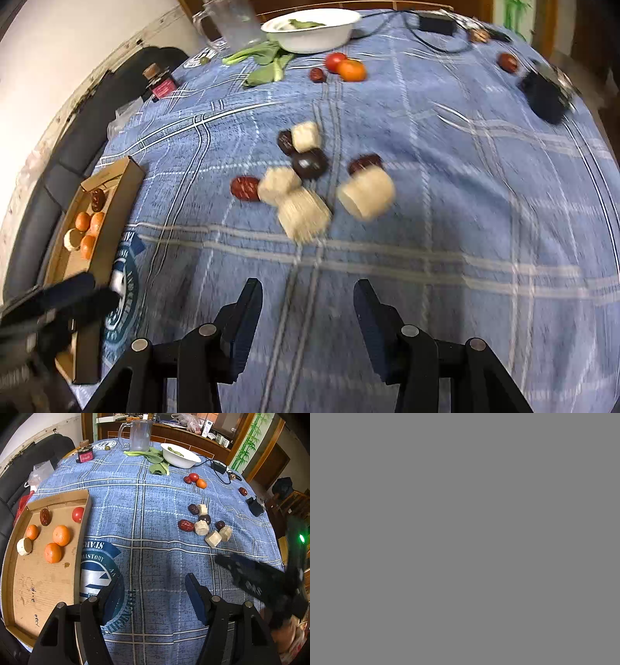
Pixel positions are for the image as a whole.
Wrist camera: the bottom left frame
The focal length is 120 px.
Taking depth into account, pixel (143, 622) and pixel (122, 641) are 4.5 centimeters apart.
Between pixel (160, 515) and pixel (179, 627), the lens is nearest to pixel (179, 627).
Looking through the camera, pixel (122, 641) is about 12.7 centimeters away.
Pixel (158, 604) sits 16.1 centimeters from the camera.
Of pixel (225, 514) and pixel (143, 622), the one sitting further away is pixel (225, 514).
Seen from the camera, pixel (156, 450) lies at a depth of 35.5 centimeters.
